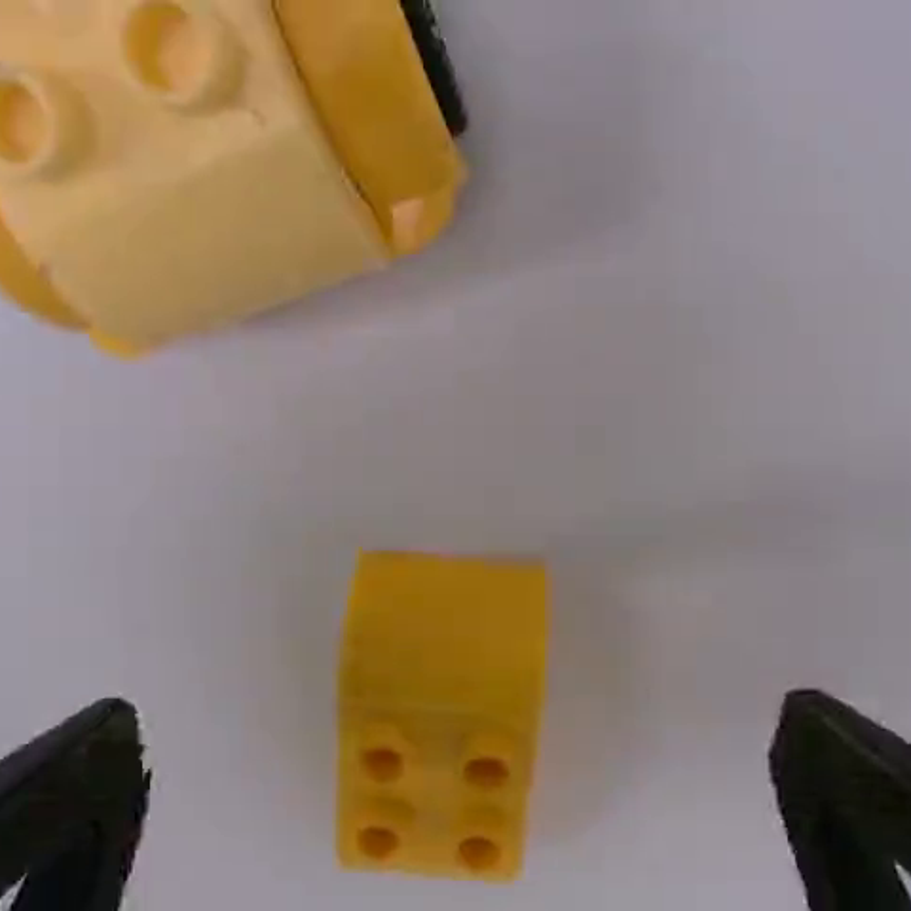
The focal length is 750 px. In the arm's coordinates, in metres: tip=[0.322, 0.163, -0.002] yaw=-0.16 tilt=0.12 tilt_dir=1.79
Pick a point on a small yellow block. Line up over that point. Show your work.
Small yellow block: at (445, 714)
Going straight down, the gripper lands at: (465, 676)
Offset right in the image ≈ -0.003 m
Offset up in the image ≈ -0.005 m
Image right, in the arm's axes = (cos(yaw), sin(yaw)) = (cos(-0.16), sin(-0.16)) = (0.987, -0.159)
Image up, in the arm's axes = (-sin(yaw), cos(yaw)) = (0.159, 0.987)
Move = offset right × image right + offset up × image up = -0.003 × (0.987, -0.159) + (-0.005) × (0.159, 0.987) = (-0.004, -0.004) m
New position = tip + move = (0.322, 0.163) + (-0.004, -0.004) = (0.318, 0.159) m
Length of the move = √((-0.004)² + (-0.004)²) = 0.006 m
Lined up before the move (within 0.02 m)? 0.006 < 0.02, so yes
